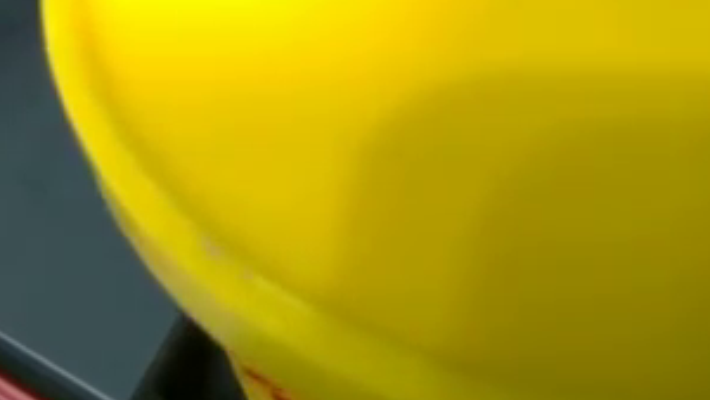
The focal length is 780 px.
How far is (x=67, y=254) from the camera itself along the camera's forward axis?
0.890 ft

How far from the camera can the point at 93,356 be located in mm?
248

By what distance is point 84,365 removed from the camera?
247 millimetres

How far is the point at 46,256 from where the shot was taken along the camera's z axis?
271 mm

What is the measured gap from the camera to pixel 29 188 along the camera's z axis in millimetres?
289

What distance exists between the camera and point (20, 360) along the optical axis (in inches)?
9.85

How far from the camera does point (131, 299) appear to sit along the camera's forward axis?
261mm

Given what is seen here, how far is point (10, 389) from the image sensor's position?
0.25 m

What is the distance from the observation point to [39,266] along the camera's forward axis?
268 millimetres
